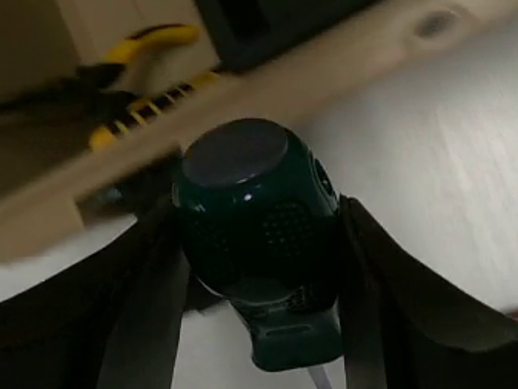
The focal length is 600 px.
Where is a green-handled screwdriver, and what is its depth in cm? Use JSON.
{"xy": [254, 196], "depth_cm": 11.6}
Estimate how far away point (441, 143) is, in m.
0.379
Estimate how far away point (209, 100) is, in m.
0.228
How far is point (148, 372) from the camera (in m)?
0.096
